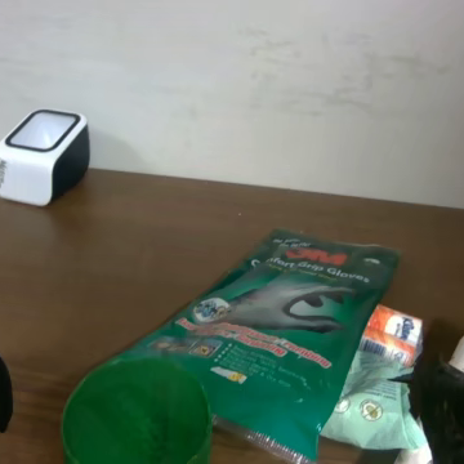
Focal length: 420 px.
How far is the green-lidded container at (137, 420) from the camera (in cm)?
18.4
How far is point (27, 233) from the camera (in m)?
0.46
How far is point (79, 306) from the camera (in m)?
0.37
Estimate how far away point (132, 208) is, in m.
0.53
